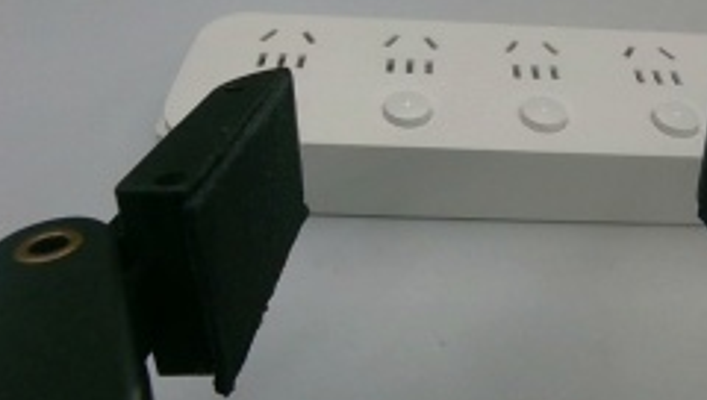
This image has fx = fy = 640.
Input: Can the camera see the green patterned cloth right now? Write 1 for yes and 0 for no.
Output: 0
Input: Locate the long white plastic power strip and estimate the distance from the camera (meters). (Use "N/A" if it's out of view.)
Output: (x=469, y=122), 0.190 meters
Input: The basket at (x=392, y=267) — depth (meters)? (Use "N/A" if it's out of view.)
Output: N/A
